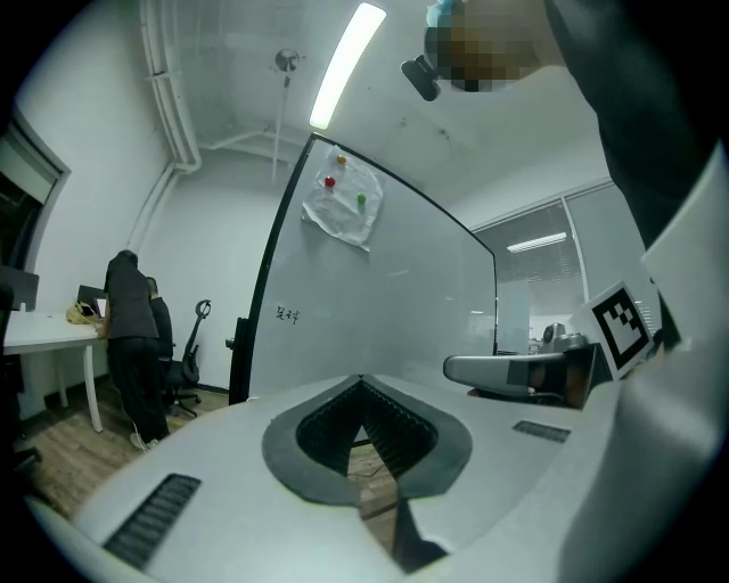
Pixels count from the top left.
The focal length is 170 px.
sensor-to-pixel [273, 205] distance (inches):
83.9
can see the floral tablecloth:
No.
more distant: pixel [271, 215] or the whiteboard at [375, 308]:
pixel [271, 215]
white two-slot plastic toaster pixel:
Can't see any white two-slot plastic toaster.
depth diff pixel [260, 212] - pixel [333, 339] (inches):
64.3
